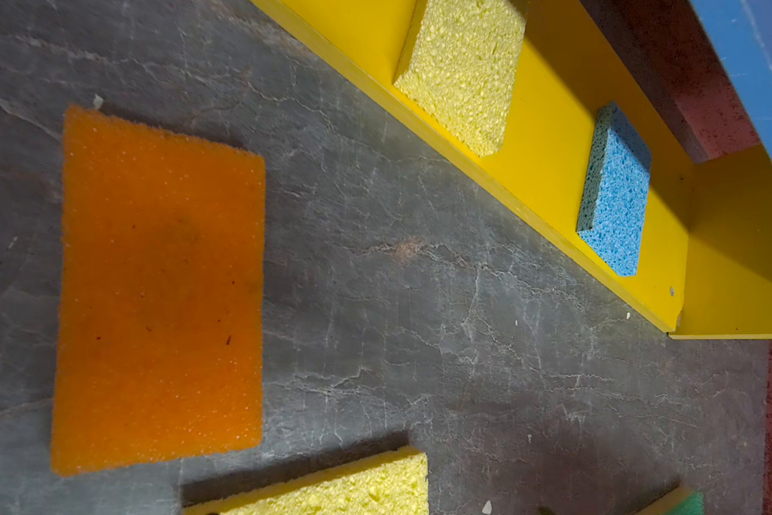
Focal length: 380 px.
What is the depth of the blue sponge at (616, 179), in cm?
32.0
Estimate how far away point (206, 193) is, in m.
0.150
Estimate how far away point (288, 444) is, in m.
0.185
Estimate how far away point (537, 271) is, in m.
0.298
